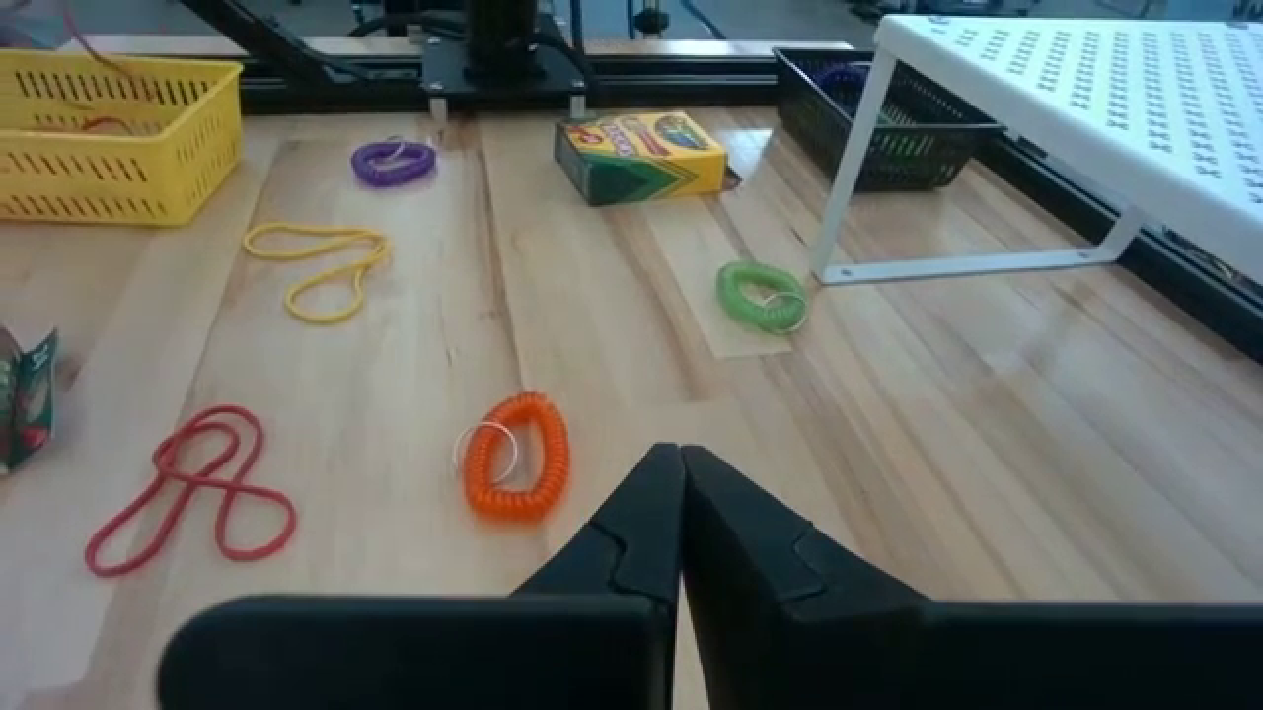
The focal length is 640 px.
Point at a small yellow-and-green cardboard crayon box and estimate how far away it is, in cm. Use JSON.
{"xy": [636, 154], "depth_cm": 40.4}
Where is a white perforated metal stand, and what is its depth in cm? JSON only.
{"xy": [1106, 99], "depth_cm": 21.6}
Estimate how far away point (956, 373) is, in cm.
31.4
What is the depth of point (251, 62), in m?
0.488
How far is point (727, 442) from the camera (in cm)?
27.0
